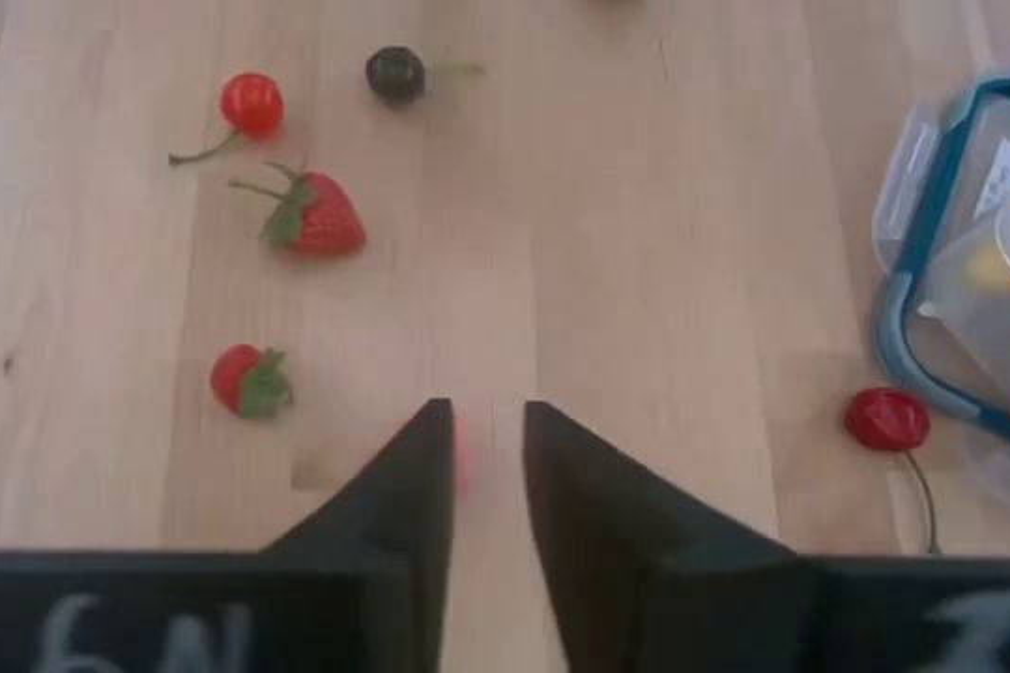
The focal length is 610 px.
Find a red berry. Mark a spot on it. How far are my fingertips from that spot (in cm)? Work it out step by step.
Where the fingertips would meet: at (494, 435), depth ≈ 10.9 cm
Red berry: at (889, 421), depth ≈ 23.2 cm
Forward = object depth − fingertip depth = 23.2 − 10.9 = 12.3 cm
Right of the fingertips ≈ 16.6 cm
Down from the fingertips ≈ 1.6 cm
Total distance = √(forward² + right² + down²) = √(12.3² + 16.6² + 1.6²) = 20.7 cm
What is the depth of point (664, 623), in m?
0.062
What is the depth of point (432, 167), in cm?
26.5
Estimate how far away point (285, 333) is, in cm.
24.2
